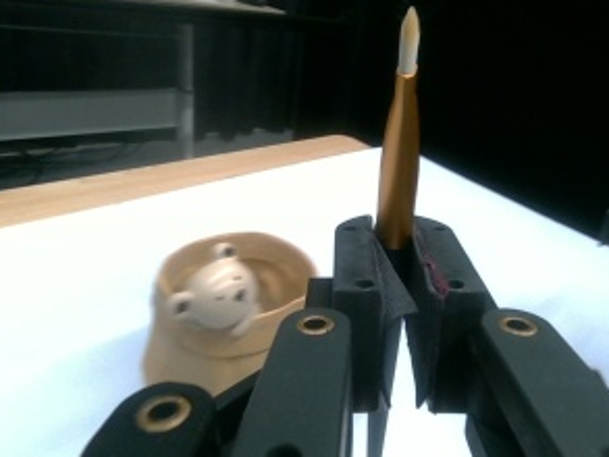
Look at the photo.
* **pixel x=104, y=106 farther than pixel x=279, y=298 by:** 1.42 metres
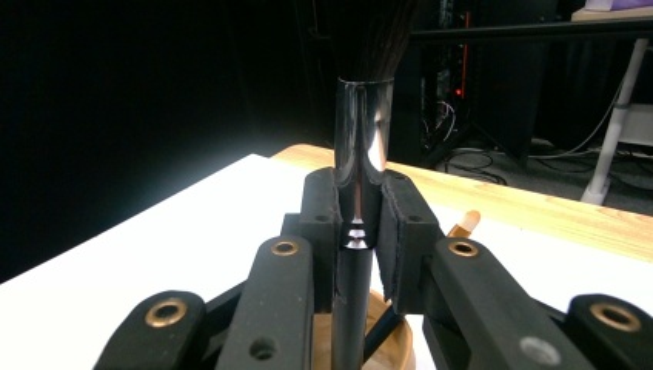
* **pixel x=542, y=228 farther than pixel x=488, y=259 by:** 0.25 metres
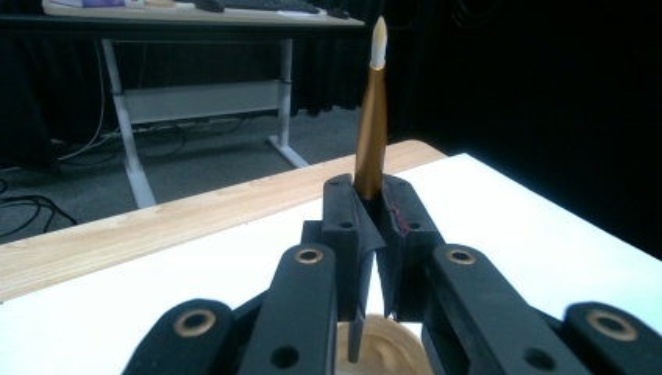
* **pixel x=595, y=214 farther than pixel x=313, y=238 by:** 0.94 metres
